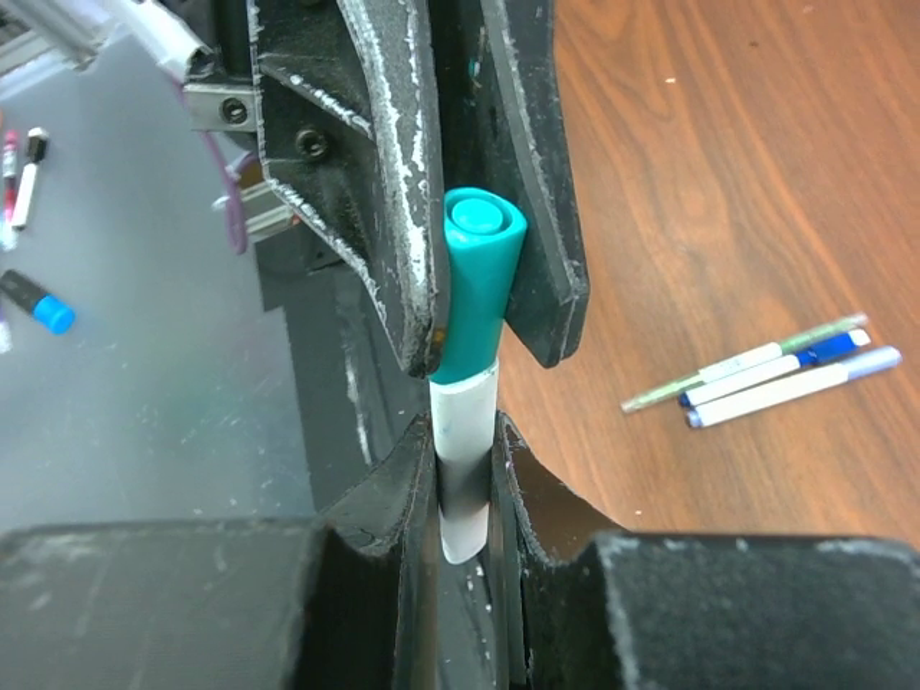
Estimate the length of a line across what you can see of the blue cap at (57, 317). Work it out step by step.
Real size ≈ 3.6 cm
Opposite edges: (39, 302), (69, 327)
Size in the image = sqrt((69 - 39)^2 + (327 - 302)^2) = 39 px
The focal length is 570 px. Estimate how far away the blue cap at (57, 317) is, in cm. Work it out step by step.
Depth = focal length * real size / size in the image = 570 * 3.6 / 39 = 52.6 cm
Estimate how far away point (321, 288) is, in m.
0.453
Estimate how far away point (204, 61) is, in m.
0.127
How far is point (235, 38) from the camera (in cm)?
12.3
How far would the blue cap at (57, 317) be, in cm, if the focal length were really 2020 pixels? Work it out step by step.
Depth = focal length * real size / size in the image = 2020 * 3.6 / 39 = 186.5 cm
